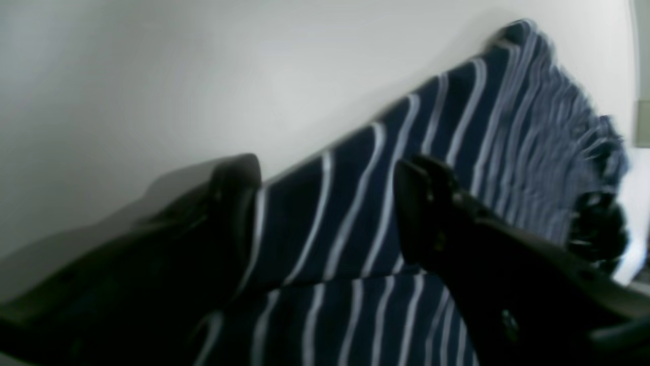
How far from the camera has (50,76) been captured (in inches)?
3.13

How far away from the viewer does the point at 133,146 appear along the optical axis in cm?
9.2

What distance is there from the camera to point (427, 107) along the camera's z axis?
0.495 feet

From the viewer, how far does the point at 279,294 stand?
111mm

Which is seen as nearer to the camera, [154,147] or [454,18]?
[154,147]

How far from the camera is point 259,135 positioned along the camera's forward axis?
0.373 ft

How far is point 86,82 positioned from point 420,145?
140 mm

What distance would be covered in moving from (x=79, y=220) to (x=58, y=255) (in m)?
0.012

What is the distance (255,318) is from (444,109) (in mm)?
144

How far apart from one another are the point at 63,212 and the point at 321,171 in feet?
0.285

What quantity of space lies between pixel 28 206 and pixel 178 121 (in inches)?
1.93

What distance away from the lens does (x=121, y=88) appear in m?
0.089

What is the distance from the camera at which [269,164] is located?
0.114 metres

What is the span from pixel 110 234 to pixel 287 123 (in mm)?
75

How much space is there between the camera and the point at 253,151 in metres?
0.113

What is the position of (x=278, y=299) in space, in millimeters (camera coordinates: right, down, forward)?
(-21, 46, 111)

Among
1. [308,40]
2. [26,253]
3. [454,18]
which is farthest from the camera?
[454,18]

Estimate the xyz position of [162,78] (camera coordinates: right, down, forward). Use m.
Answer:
(-0.058, -0.037, 0.094)

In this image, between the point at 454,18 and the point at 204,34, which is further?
the point at 454,18

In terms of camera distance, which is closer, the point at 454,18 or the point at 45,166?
the point at 45,166

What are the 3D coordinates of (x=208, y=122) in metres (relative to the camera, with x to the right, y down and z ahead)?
(-0.046, -0.024, 0.103)

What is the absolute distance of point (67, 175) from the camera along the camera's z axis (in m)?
0.084

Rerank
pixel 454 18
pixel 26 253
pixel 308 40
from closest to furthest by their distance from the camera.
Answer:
pixel 26 253
pixel 308 40
pixel 454 18
